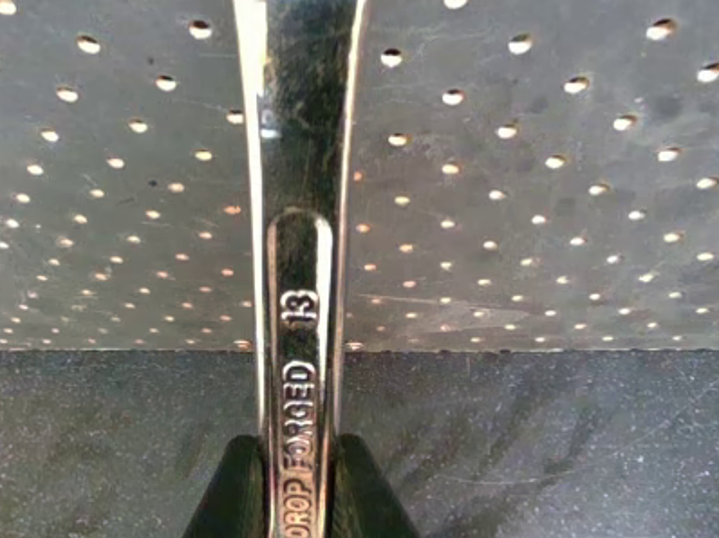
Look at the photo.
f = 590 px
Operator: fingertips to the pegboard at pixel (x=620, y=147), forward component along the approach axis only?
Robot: 2.9 inches in the pointing direction.
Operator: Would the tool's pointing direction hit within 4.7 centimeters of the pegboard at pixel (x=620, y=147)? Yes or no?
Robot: no
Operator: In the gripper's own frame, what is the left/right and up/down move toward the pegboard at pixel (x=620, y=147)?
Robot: Shift 3.1 inches right and 1.4 inches up.
